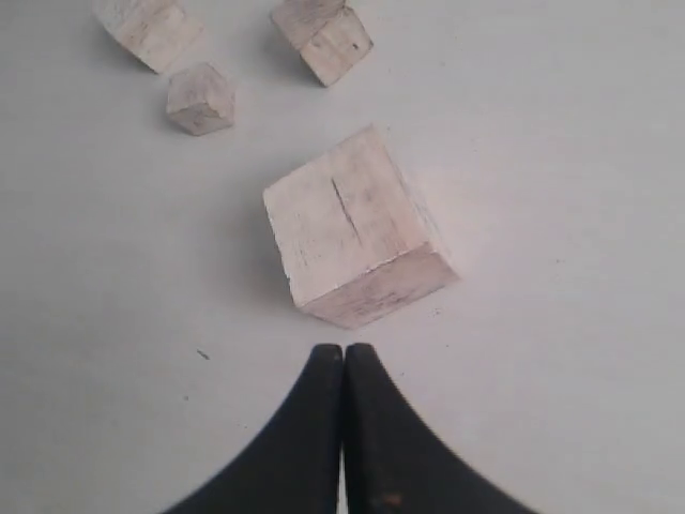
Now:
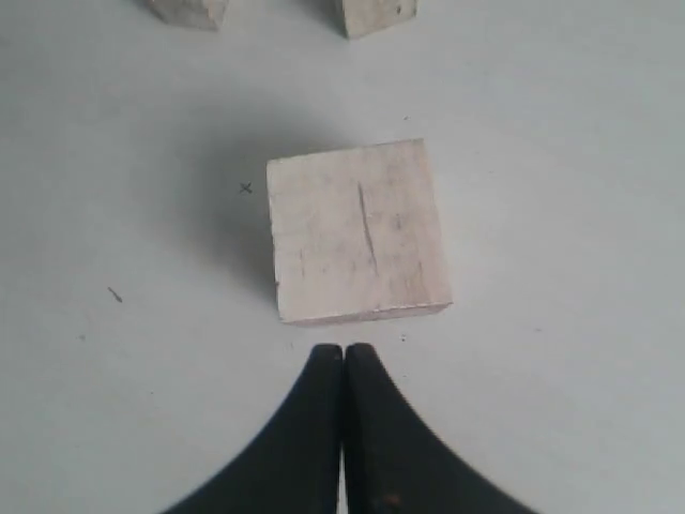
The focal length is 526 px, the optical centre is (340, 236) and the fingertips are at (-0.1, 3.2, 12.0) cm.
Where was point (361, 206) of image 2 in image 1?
[337, 195]
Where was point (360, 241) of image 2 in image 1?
[342, 222]
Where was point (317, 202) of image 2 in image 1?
[304, 206]
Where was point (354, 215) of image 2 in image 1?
[334, 204]
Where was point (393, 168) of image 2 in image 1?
[355, 156]
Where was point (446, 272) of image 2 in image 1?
[416, 220]
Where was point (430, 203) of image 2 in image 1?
[391, 172]
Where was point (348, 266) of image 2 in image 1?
[337, 245]
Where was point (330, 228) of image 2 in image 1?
[317, 222]
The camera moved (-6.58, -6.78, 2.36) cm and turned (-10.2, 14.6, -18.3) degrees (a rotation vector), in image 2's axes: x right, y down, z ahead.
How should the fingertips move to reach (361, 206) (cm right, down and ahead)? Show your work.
In image 1: (337, 195)
Lens distortion: small
Without the rotation = (337, 195) rotated by (10.2, -14.6, 18.3) degrees = (229, 76)
Parallax in x = 229 - 361 = -132 px
Pixels from centre = 229 - 340 = -111 px
Depth = (focal length · move right - pixels from centre · move ahead) / parallax = (526 · (-6.58) - (-111) · 2.36) / (-132) = (-3461.08 - (-261.96)) / (-132) = -3199.12 / (-132) = 24.2 cm
Right of the camera = (x - centre x) · depth / focal length = (361 - 340) · 24.2 / 526 = 1.0 cm
Down from the camera = (y - centre y) · depth / focal length = (206 - 236) · 24.2 / 526 = -1.4 cm
Offset = (right, down, depth) - fingertips = (1.0, -1.4, 24.2) - (-0.1, 3.2, 12.0) = (1.1, -4.6, 12.2) cm
Between the fingers? no
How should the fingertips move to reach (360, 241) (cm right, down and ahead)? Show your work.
In image 1: (342, 222)
Lens distortion: small
Without the rotation = (342, 222) rotated by (10.2, -14.6, 18.3) degrees = (226, 105)
Parallax in y = 105 - 241 = -136 px
Pixels from centre = 105 - 236 = -131 px
Depth = (focal length · move down - pixels from centre · move ahead) / parallax = (526 · (-6.78) - (-131) · 2.36) / (-136) = (-3566.28 - (-309.16)) / (-136) = -3257.12 / (-136) = 23.9 cm
Right of the camera = (x - centre x) · depth / focal length = (360 - 340) · 23.9 / 526 = 0.9 cm
Down from the camera = (y - centre y) · depth / focal length = (241 - 236) · 23.9 / 526 = 0.2 cm
Offset = (right, down, depth) - fingertips = (0.9, 0.2, 23.9) - (-0.1, 3.2, 12.0) = (1.0, -3.0, 11.9) cm
Between the fingers? no
